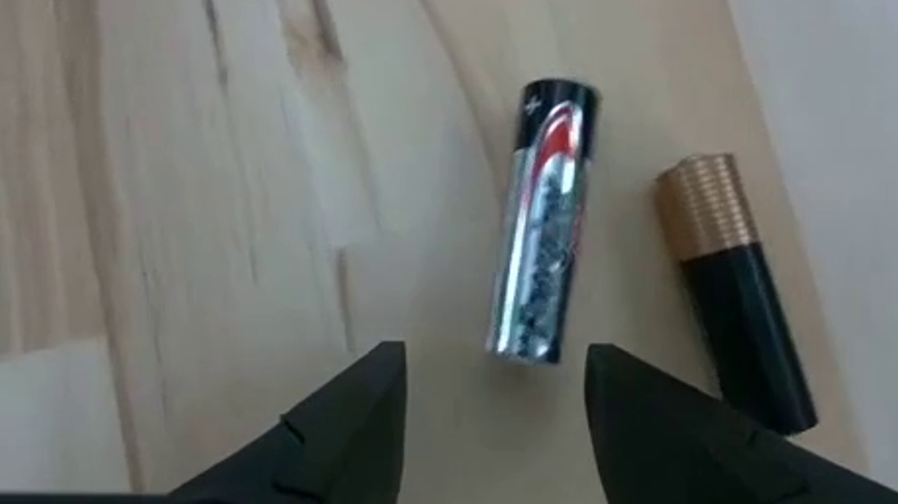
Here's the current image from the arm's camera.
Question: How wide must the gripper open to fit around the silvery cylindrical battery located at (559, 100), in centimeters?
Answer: about 1.3 cm

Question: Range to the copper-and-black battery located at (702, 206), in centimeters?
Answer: about 11.0 cm

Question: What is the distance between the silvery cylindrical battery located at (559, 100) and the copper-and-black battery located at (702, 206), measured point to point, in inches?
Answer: about 1.2 in

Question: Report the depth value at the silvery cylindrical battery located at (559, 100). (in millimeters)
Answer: about 110 mm

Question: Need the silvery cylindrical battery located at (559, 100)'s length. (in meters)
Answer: about 0.048 m

